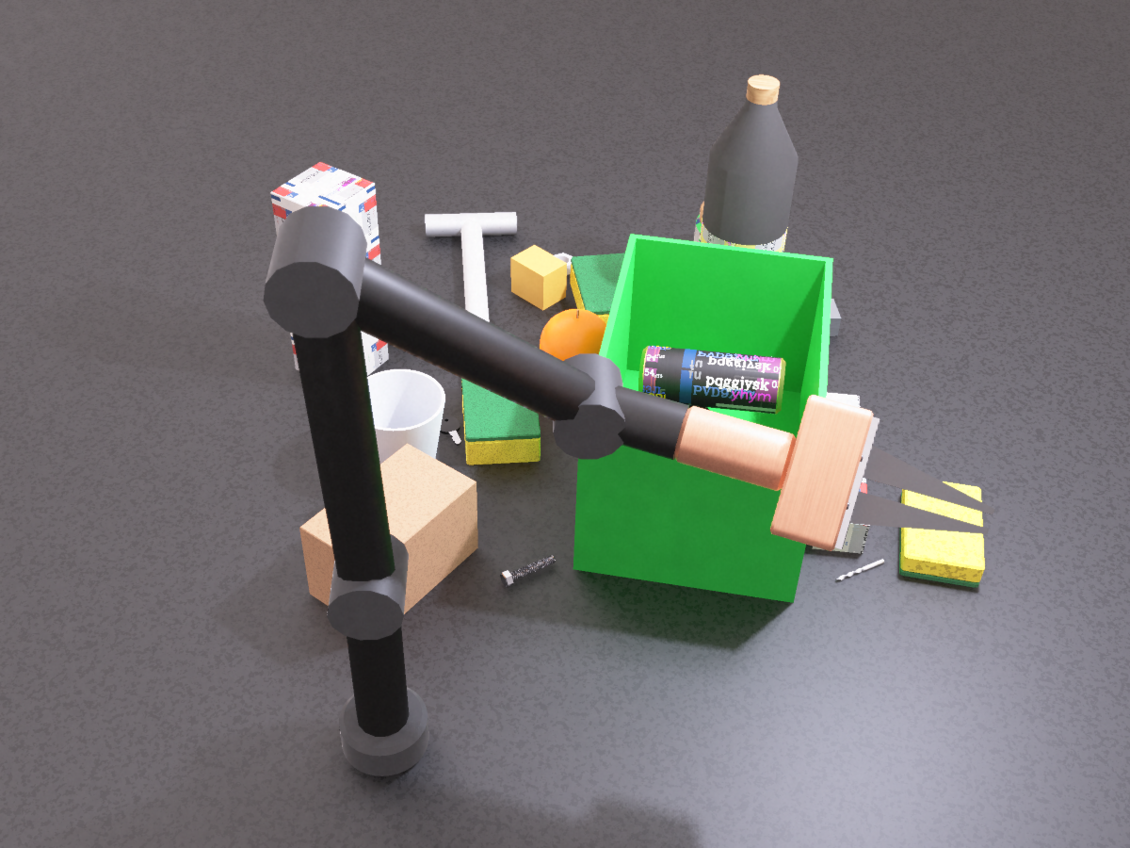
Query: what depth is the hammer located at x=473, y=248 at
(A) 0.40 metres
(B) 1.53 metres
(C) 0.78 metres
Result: B
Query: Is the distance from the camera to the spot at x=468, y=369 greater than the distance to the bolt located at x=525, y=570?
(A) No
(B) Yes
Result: A
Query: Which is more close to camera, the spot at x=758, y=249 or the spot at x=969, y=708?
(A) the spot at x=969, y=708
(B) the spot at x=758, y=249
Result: A
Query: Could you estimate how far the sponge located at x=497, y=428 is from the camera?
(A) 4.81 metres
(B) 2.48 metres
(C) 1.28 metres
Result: C
